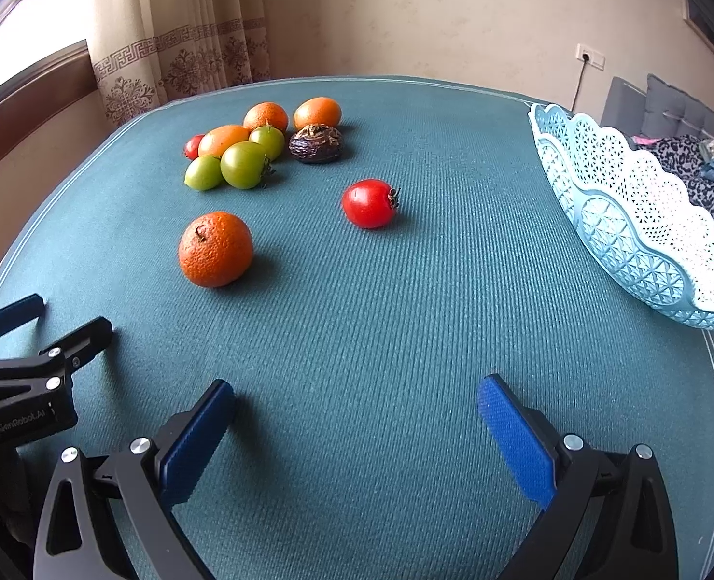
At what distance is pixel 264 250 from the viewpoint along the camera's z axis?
0.151 meters

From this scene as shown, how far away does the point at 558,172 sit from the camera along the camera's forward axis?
0.116 meters

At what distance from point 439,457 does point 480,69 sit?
1.494 meters

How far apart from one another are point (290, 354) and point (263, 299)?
3.2 cm

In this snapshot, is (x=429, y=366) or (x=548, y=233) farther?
(x=548, y=233)

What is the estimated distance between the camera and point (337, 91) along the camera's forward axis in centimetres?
33.4

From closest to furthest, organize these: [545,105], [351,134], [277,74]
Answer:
[351,134]
[545,105]
[277,74]

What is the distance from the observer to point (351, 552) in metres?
0.070

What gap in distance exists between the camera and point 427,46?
95.7 cm

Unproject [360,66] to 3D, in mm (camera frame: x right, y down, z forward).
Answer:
(19, -1022, 1082)

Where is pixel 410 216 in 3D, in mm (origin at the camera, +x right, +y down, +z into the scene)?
(31, -42, 166)

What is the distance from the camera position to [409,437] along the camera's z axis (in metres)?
0.095

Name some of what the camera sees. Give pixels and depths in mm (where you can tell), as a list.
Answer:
- red tomato (370, 204): 140 mm
- teal ribbed table mat (359, 316): 126 mm
- pale blue lattice plastic basket (639, 219)

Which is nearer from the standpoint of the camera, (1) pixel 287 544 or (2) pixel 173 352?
(1) pixel 287 544

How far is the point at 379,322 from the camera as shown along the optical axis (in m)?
0.124

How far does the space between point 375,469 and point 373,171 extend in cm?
18.0

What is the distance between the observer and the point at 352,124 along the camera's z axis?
0.251 meters

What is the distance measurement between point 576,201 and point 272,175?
0.194 m
